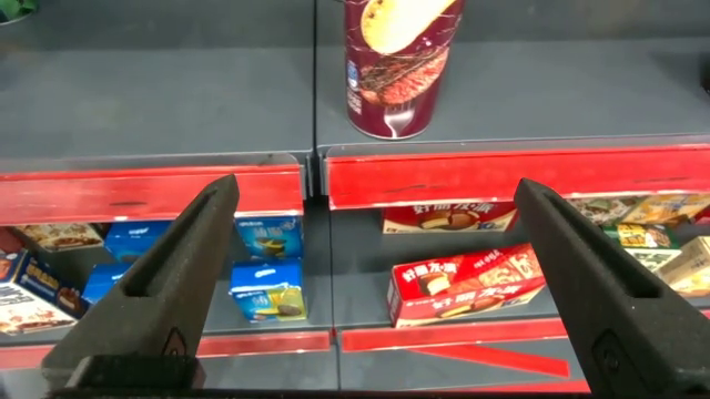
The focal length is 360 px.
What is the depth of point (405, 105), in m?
0.234
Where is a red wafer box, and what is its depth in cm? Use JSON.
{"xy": [452, 287], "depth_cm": 49.3}
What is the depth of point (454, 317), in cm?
55.9
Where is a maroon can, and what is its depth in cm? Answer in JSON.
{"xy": [401, 31], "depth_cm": 19.5}
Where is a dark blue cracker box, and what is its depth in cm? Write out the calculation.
Pixel: (267, 287)
Endpoints: (230, 294), (301, 289)
Size in the image = √((301 - 230)² + (294 - 289)²) = 71 px
True size ≈ 9.2 cm
Distance = focal length × true size / size in the image = 360 × 9.2 / 71 = 46.6 cm
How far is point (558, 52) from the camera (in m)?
0.312
